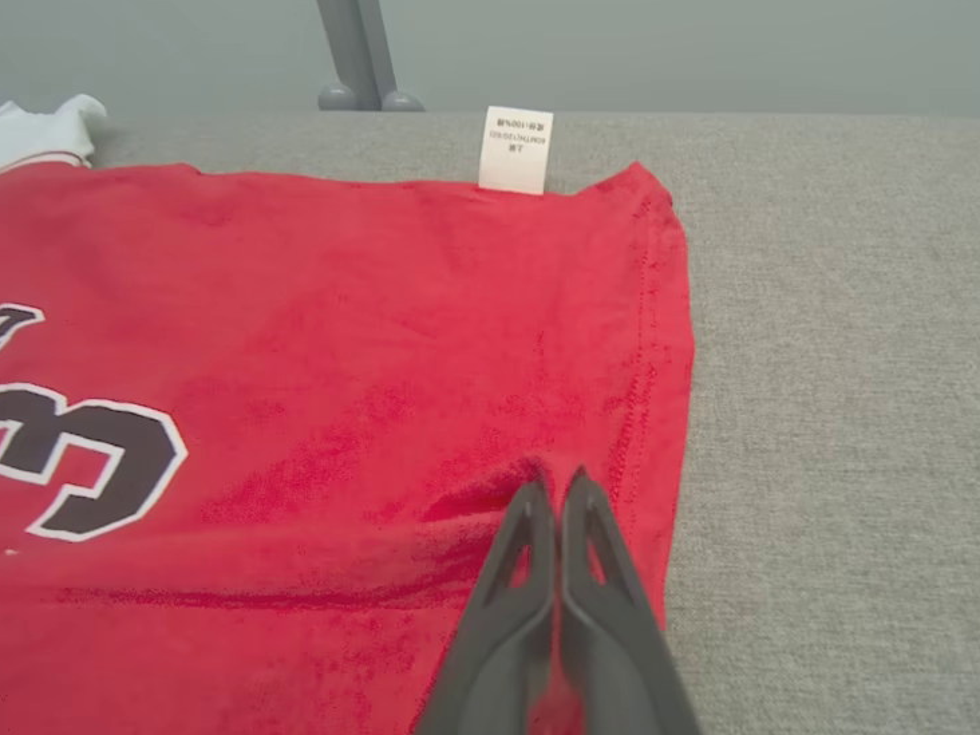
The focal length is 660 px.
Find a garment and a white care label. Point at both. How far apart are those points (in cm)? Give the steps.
Garment: at (130, 415), depth: about 18.6 cm
White care label: at (517, 127), depth: about 24.5 cm
Difference in the image plane: about 15.3 cm
Depth difference = 24.5 - 18.6 = 5.9 cm
Straight-line distance = sqrt(difference in the image plane^2 + depth difference^2) = sqrt(15.3^2 + 5.9^2) = 16.4 cm
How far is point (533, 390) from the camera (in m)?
0.192
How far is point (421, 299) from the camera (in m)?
0.218
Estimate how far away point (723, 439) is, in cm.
18.7
